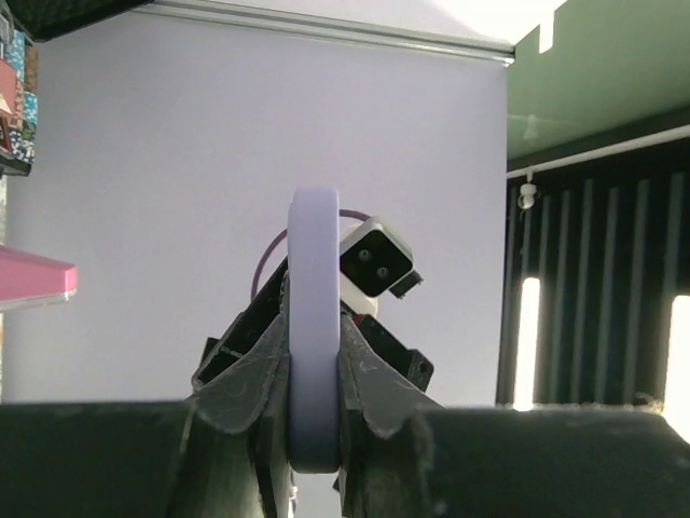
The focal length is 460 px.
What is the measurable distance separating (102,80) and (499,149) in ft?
2.569

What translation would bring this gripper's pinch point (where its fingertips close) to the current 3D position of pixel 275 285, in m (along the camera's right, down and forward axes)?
(-0.030, -0.005, 0.114)

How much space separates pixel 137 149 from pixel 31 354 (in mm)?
409

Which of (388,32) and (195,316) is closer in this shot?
(195,316)

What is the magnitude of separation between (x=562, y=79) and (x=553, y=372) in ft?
5.061

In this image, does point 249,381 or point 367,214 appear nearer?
point 249,381

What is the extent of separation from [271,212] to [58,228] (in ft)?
1.239

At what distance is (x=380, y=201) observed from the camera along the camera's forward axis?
92.8 centimetres

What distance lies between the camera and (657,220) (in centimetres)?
200.6

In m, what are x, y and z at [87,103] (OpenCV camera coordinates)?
(-0.459, -0.278, 0.801)

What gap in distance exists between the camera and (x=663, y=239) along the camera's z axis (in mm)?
1998

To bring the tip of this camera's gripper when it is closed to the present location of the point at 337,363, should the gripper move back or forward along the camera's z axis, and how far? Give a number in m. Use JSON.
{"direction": "back", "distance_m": 0.046}

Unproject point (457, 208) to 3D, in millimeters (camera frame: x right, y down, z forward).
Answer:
(229, -103, 964)

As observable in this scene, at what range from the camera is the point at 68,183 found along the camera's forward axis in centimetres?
79.5

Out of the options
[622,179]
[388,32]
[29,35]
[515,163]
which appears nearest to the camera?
[29,35]

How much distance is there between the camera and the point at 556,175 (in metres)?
2.503

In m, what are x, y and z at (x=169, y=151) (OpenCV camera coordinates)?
(-0.322, -0.197, 0.836)

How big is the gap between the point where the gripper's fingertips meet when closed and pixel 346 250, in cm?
17.0

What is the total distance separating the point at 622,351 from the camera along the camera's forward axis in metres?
2.162

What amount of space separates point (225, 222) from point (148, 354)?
281 millimetres

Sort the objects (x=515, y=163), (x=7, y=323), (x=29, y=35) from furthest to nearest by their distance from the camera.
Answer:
(x=515, y=163), (x=7, y=323), (x=29, y=35)

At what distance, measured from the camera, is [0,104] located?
564 millimetres

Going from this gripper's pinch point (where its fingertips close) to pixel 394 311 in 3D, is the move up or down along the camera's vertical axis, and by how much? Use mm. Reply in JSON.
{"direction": "down", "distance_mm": 85}

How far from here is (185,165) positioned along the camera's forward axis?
0.843m

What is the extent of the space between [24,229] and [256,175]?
417 millimetres

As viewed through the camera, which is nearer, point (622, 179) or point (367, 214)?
point (367, 214)

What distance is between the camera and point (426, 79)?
0.951m
